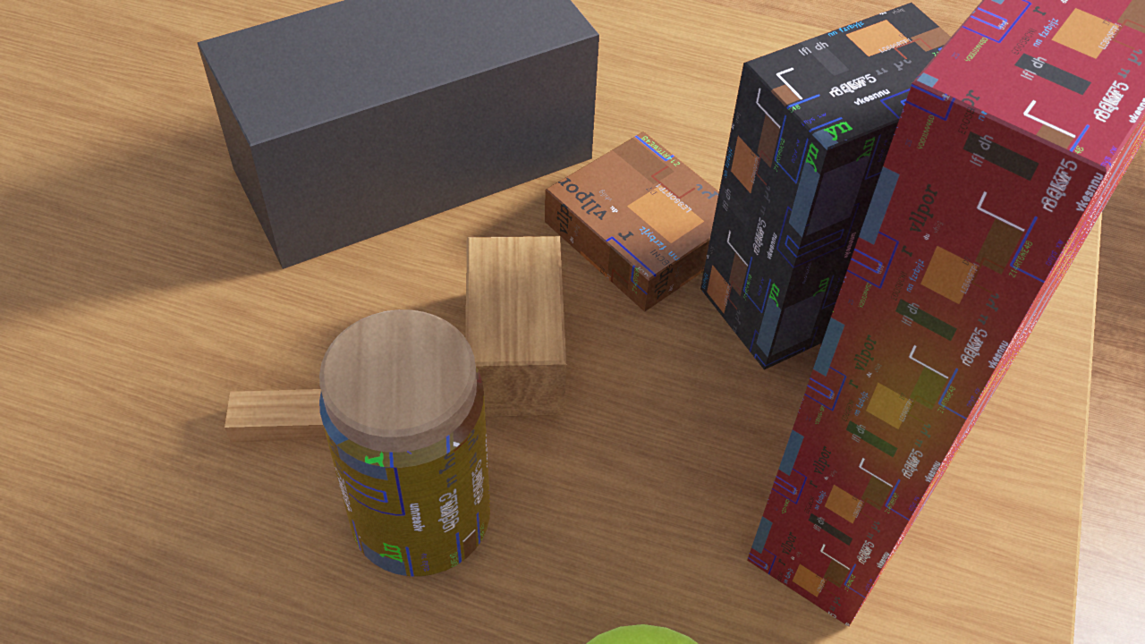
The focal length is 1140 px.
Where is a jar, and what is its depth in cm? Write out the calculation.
Position in the image: (408, 440)
Endpoints: (334, 462), (485, 422)
Size in pixels = sqrt((485 - 334)**2 + (462 - 422)**2) = 156 px
Physical size ~ 6.2 cm
Depth = focal length * physical size / size in pixels = 1140 * 6.2 / 156 = 45.3 cm
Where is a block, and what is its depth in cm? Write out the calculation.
Position in the image: (275, 416)
Endpoints: (274, 390), (275, 440)
Size in pixels = sqrt((275 - 274)**2 + (440 - 390)**2) = 50 px
Physical size ~ 2.5 cm
Depth = focal length * physical size / size in pixels = 1140 * 2.5 / 50 = 57.0 cm
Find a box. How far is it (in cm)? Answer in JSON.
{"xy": [398, 111], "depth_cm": 58.5}
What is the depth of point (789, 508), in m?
0.479
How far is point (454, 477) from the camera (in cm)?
46.1
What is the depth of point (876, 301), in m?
0.366
